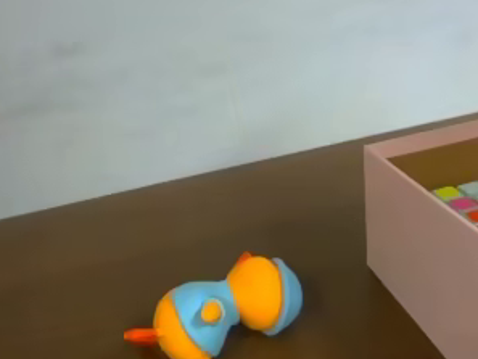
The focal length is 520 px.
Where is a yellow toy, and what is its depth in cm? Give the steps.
Position in the image: (253, 300)
Endpoints: (160, 345), (294, 275)
Size in pixels = sqrt((294 - 160)^2 + (345 - 275)^2) = 151 px
Physical size ≈ 10.0 cm
Depth = focal length * physical size / size in pixels = 520 * 10.0 / 151 = 34.4 cm
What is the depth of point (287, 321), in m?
0.35
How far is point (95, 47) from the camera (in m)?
0.55
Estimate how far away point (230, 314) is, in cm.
34.0
